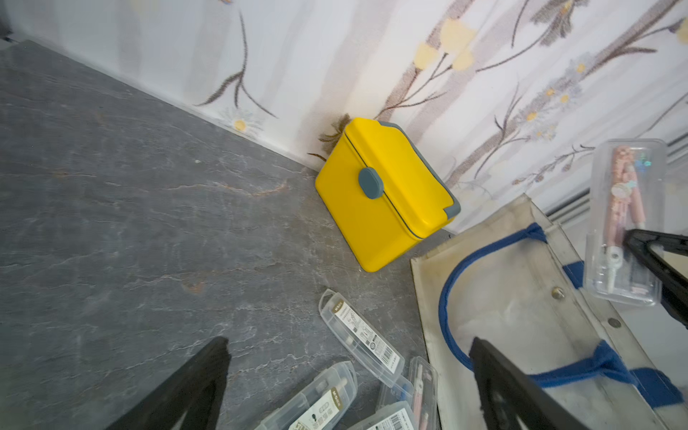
the yellow box span across: 7.4 inches
the yellow box range from camera: 13.8 inches
